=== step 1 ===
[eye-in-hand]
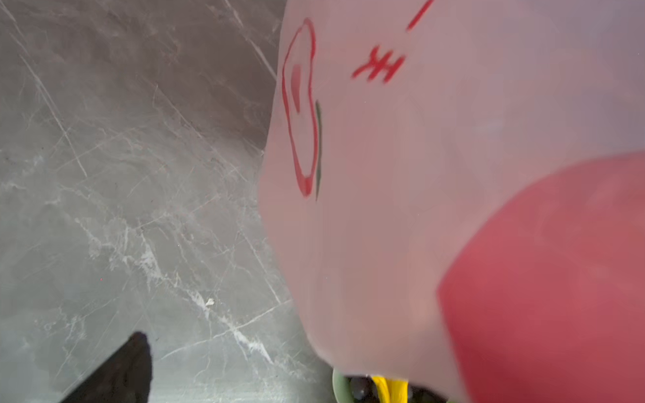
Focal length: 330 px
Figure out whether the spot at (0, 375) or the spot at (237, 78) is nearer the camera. Should be the spot at (0, 375).
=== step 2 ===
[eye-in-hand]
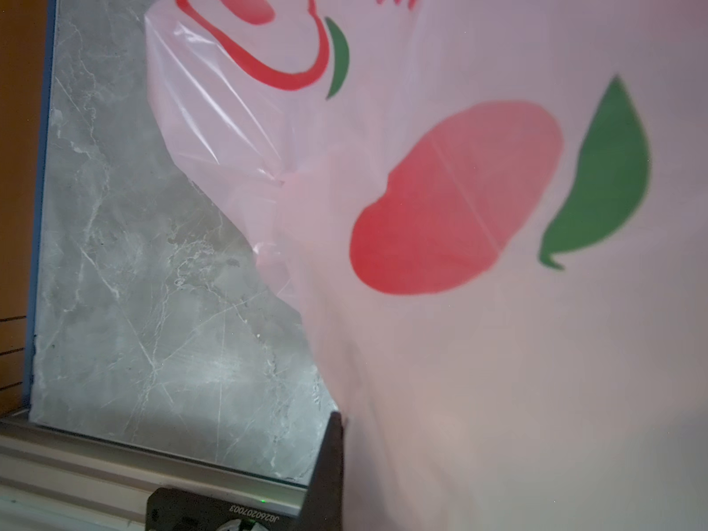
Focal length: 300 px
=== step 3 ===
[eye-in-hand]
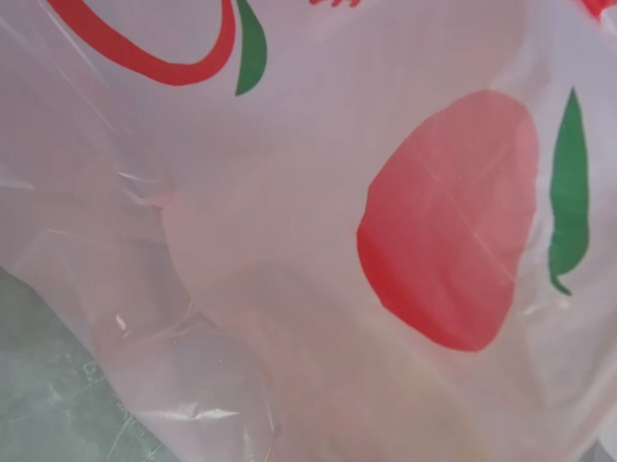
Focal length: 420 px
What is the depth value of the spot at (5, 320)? I'd estimate 207 mm.
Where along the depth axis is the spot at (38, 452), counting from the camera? Approximately 202 mm.
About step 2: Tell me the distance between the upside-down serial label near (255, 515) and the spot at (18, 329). Roughly 323 mm.
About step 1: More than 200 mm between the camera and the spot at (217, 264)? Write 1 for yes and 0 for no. 1
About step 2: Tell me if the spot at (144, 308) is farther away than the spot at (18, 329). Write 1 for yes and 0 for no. 0
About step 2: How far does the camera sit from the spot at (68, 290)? Somewhere near 286 mm.
